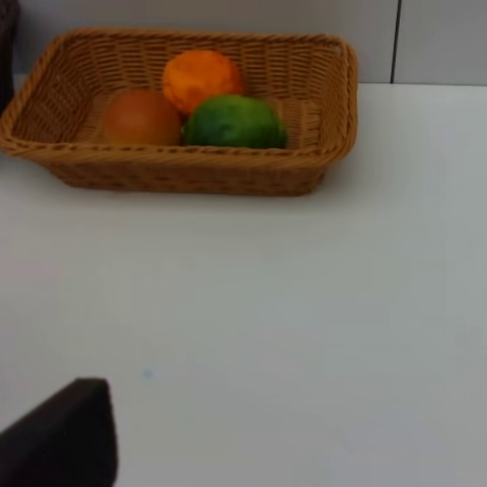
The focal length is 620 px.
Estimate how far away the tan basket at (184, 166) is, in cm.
52.1
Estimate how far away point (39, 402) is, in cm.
41.8
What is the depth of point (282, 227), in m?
0.530
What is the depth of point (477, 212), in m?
0.544
